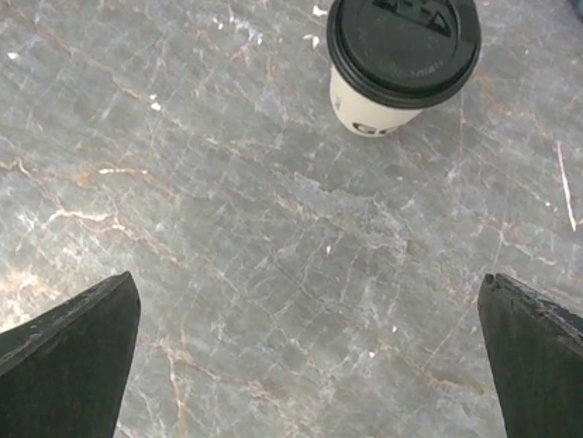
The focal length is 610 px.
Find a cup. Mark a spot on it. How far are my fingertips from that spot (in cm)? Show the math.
Where the fingertips would meet: at (307, 287), depth ≈ 15.0 cm
Cup: at (402, 26), depth ≈ 34.2 cm
Forward = object depth − fingertip depth = 34.2 − 15.0 = 19.2 cm
Right of the fingertips ≈ 5.1 cm
Down from the fingertips ≈ -12.5 cm
Distance = √(forward² + right² + down²) = √(19.2² + 5.1² + (-12.5)²) = 23.5 cm
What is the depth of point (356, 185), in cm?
44.6
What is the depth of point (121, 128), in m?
0.437
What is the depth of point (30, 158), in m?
0.427
